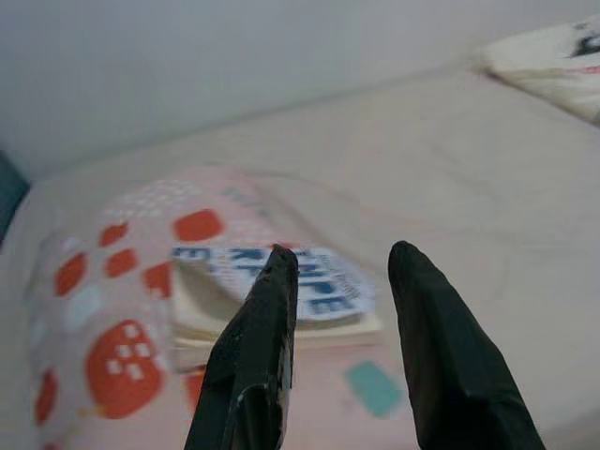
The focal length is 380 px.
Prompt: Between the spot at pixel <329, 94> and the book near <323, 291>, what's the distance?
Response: 75.5 cm

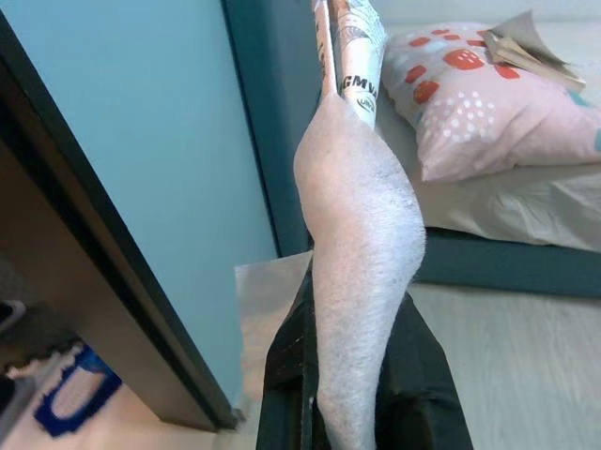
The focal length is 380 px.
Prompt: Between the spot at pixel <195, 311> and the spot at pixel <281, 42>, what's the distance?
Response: 49.2 cm

